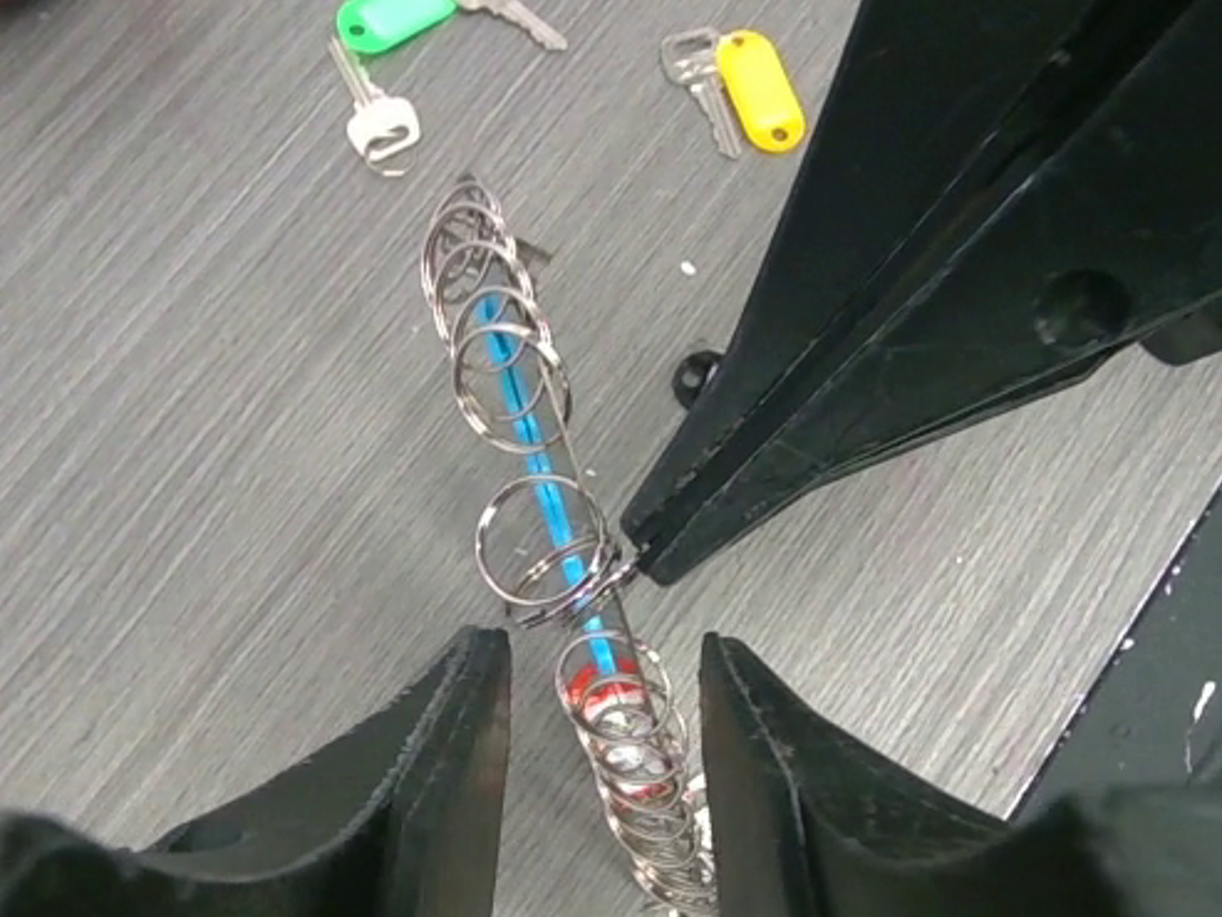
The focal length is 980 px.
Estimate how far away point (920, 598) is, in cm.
31.6
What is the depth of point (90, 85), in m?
0.345
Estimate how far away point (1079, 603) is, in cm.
31.7
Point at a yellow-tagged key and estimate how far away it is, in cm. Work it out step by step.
Position in the image: (752, 68)
Edge pixels: (734, 34), (786, 149)
Apparent span = sqrt((786 - 734)^2 + (149 - 34)^2) = 126 px
Actual span: about 4.7 cm
Depth = focal length * actual span / apparent span = 980 * 4.7 / 126 = 36.6 cm
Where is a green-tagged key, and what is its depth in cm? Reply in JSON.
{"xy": [387, 16], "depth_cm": 34.6}
